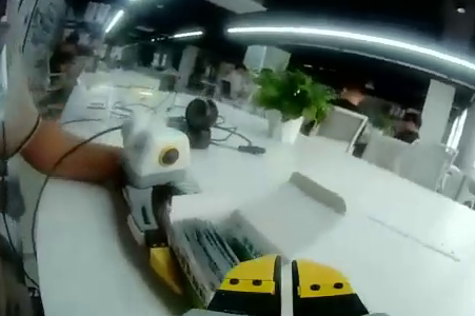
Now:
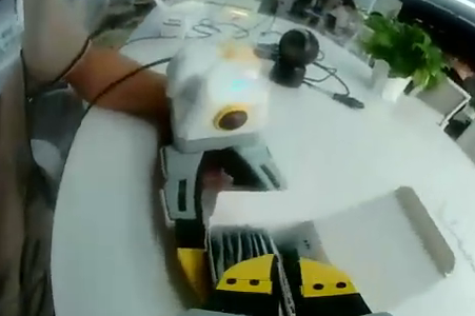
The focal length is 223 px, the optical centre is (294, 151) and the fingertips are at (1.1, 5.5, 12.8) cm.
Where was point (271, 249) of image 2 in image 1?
[217, 234]
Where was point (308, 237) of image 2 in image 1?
[238, 221]
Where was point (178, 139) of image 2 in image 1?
[135, 178]
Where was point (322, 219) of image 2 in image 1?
[247, 206]
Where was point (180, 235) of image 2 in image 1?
[149, 241]
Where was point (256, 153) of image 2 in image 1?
[187, 186]
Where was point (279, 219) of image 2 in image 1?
[217, 212]
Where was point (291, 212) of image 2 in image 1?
[225, 207]
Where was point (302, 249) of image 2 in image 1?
[236, 230]
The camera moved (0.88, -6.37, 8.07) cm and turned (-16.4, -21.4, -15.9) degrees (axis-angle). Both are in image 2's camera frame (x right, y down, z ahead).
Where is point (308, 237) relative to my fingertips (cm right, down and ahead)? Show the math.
Same point in image 1: (238, 221)
Lens distortion: small
Without the rotation = (238, 221) rotated by (16.4, 21.4, 15.9) degrees = (315, 149)
Disparity in y = 149 − 237 = -88 px
Pixels from centre = 149 − 151 = -2 px
Depth = (focal length × move down − pixels from centre × move ahead) / disparity = (223 × (-6.37) − (-2) × 8.07) / (-88) = (-1420.51 − (-16.14)) / (-88) = -1404.37 / (-88) = 16.0 cm
Right of the camera ≈ 1.0 cm
Down from the camera ≈ 6.5 cm
Offset = (right, down, depth) − fingertips = (1.0, 6.5, 16.0) − (1.1, 5.5, 12.8) = (-0.1, 1.0, 3.2) cm
Between the fingers? no
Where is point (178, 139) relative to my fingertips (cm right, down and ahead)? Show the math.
Same point in image 1: (135, 178)
Lens distortion: too large to triangulate
Estimated depth ≈ 16.1 cm
Right of the camera ≈ -9.3 cm
Down from the camera ≈ -1.0 cm
Offset = (right, down, depth) − fingertips = (-9.3, -1.0, 16.1) − (1.1, 5.5, 12.8) = (-10.4, -6.5, 3.3) cm
Between the fingers? no
